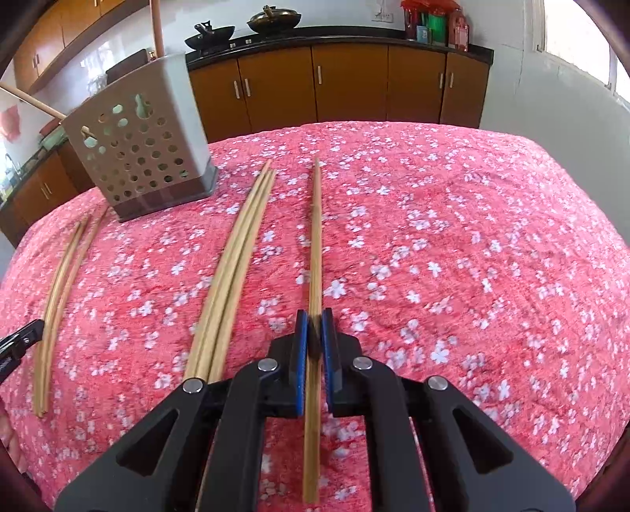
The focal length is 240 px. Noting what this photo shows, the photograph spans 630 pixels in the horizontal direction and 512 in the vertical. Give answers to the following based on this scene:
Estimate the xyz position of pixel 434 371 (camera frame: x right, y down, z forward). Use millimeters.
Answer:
(62, 61, 106)

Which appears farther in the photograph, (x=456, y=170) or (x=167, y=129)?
(x=456, y=170)

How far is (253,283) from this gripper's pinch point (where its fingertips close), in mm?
50

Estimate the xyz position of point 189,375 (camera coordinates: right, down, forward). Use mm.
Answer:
(-70, 67, 111)

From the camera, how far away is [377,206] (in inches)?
7.53

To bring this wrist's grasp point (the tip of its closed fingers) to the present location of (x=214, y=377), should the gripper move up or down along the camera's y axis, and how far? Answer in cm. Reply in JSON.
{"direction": "down", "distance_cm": 2.9}

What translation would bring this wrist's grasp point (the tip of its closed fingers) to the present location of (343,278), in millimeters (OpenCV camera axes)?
(16, -23, 20)

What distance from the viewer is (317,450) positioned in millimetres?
86

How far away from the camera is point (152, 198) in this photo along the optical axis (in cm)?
20.7

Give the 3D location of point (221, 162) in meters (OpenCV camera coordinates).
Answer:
(-0.112, -0.113, 0.263)

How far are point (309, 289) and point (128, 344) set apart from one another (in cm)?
13.5

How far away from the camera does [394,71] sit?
1.027 meters

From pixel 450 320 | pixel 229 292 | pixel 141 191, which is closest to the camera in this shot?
pixel 450 320

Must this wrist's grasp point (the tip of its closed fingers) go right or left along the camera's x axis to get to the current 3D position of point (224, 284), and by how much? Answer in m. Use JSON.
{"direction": "left", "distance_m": 0.059}

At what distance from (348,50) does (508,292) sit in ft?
4.487

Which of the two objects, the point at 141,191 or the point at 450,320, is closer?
the point at 450,320

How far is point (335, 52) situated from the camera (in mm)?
940

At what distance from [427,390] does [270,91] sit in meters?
1.409

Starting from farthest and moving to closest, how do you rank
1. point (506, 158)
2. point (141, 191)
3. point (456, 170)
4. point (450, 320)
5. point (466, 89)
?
point (466, 89), point (506, 158), point (456, 170), point (141, 191), point (450, 320)

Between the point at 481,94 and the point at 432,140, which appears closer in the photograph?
the point at 432,140

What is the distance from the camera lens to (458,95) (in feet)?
3.651

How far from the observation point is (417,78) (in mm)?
1056

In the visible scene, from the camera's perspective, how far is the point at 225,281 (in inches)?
5.95

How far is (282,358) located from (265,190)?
0.164 meters

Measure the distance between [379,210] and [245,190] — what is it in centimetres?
12.4

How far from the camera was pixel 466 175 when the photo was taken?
0.721ft

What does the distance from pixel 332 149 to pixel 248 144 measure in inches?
4.49
